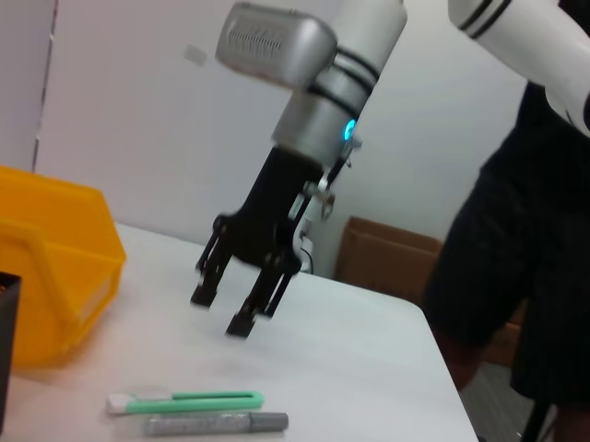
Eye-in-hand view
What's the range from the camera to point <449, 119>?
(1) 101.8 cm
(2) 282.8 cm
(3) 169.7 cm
2

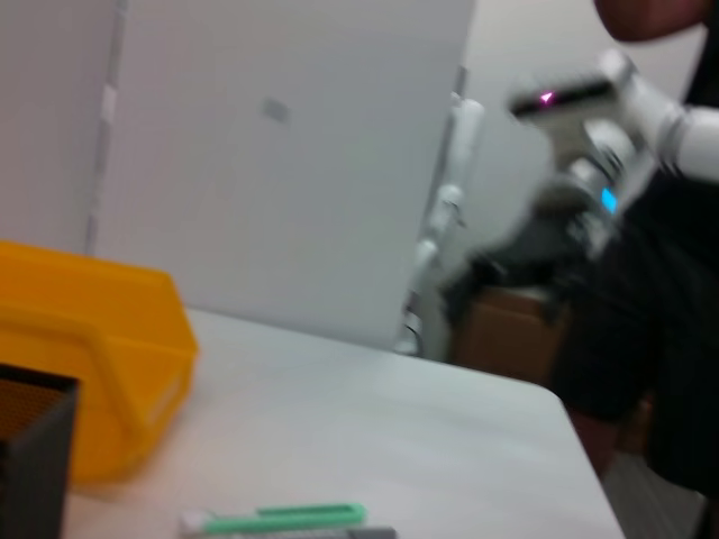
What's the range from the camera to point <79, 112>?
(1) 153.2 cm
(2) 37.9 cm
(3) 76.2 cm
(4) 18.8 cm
3

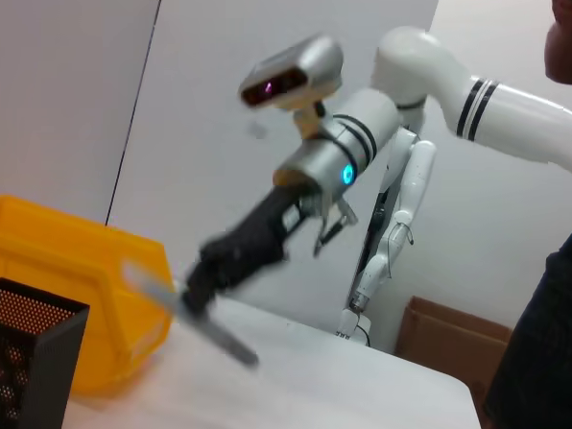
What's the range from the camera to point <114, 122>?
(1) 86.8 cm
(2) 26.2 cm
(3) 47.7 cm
1

